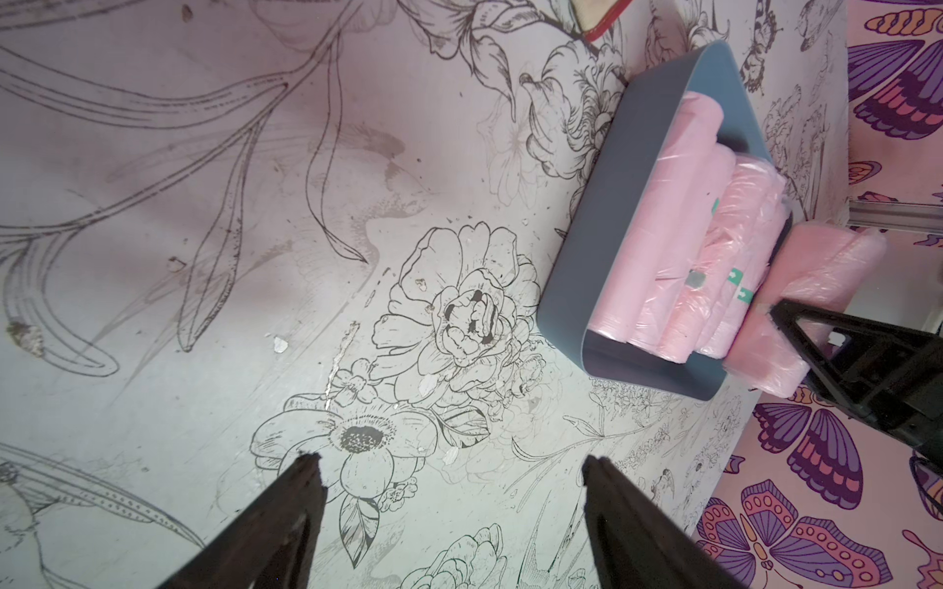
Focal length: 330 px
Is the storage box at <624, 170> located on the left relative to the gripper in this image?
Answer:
No.
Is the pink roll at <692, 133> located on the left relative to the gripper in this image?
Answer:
No.
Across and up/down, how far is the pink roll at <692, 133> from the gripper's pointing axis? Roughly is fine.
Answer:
It's 12 centimetres right and 8 centimetres up.
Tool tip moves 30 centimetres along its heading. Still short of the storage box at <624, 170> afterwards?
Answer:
No.
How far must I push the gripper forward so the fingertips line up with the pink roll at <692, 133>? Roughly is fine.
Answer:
13 centimetres ahead.
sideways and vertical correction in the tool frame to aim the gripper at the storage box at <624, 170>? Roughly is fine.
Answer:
It's 9 centimetres right and 6 centimetres up.
